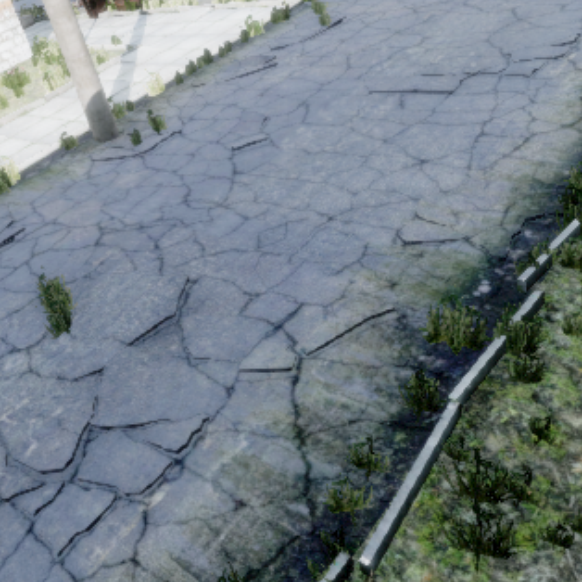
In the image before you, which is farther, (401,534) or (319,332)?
(319,332)

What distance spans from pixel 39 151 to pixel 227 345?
769 cm

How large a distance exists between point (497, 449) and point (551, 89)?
634cm

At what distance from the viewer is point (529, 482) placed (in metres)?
4.19

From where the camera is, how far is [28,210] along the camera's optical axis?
9.21m

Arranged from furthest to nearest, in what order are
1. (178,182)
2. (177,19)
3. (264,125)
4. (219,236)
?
(177,19)
(264,125)
(178,182)
(219,236)

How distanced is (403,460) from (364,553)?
0.88 metres

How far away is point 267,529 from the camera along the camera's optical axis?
13.9ft

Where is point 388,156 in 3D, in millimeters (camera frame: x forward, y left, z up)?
(8372, -1248, 1805)

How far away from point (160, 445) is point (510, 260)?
3.84 meters

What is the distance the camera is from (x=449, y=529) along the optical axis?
4.10 metres

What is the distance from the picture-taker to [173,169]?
30.7ft

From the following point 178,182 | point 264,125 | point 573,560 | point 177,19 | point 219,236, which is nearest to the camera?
point 573,560

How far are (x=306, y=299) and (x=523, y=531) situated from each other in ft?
9.74

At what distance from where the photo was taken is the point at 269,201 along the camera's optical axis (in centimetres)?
801

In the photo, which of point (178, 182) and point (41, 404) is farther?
point (178, 182)

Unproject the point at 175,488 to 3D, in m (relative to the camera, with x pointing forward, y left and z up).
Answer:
(4.63, 0.95, -1.59)

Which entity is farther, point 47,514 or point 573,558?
point 47,514

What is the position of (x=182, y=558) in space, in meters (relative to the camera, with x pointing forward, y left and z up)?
(4.14, 0.80, -1.93)

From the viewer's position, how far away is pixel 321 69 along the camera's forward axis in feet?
38.1

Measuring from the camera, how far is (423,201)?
7161 mm

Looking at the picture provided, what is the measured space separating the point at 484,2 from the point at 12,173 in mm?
9831

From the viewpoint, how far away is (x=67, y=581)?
4.11m
